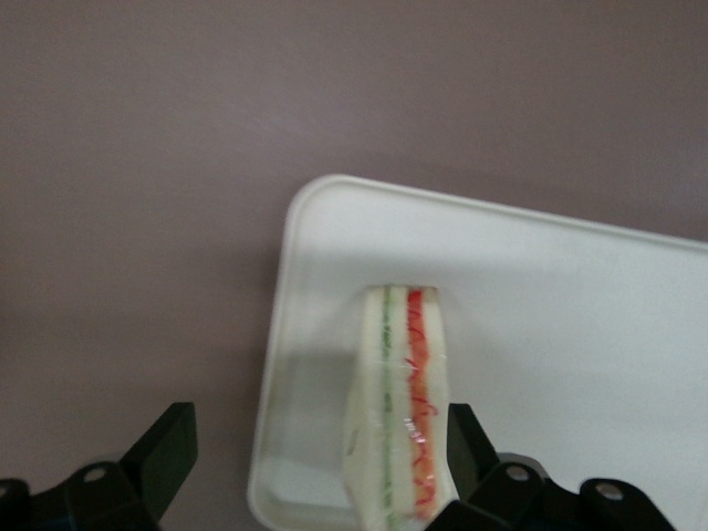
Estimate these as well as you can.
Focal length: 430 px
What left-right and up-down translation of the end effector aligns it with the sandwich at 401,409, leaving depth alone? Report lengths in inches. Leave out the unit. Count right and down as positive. (+1.5, +1.5)
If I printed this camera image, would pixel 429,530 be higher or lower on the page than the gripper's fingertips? lower
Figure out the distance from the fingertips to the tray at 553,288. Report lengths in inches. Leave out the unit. 8.2
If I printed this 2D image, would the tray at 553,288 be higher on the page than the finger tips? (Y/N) Y
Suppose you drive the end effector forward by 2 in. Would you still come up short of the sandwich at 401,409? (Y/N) Y
